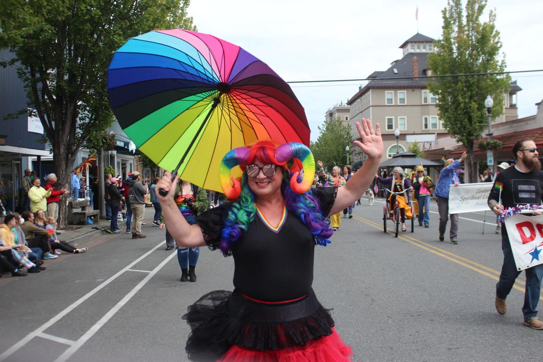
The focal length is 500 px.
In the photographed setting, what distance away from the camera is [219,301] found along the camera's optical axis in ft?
9.78

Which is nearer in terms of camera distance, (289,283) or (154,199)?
(289,283)

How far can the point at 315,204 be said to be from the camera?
2838 millimetres

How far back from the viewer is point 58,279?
9.02 meters

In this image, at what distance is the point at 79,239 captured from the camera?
47.3 feet

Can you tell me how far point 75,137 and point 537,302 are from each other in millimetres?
15448

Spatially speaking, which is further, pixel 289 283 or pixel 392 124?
pixel 392 124

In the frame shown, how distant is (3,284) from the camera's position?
876cm

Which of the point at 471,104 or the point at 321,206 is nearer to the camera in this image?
the point at 321,206

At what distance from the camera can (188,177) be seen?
2.81m

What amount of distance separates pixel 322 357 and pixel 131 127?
1614 millimetres

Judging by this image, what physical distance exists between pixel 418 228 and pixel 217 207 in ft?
45.2

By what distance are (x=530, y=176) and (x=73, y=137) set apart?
47.6ft

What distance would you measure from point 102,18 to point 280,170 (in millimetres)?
13836

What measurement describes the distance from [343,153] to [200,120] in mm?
76419

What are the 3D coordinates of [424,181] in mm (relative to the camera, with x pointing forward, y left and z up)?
(15852, -4904, -7)

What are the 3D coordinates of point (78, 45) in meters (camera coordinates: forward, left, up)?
(15.12, 5.89, 4.13)

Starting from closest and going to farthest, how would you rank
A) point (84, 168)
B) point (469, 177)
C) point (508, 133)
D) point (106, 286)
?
point (106, 286)
point (84, 168)
point (508, 133)
point (469, 177)

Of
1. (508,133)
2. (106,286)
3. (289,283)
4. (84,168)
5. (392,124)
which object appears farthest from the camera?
(392,124)

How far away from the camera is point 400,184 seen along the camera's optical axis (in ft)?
46.4

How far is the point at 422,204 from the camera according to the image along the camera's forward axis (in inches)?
628

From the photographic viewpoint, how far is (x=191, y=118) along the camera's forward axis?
2896 millimetres

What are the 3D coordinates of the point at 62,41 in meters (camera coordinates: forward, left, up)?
(14.80, 6.25, 4.16)
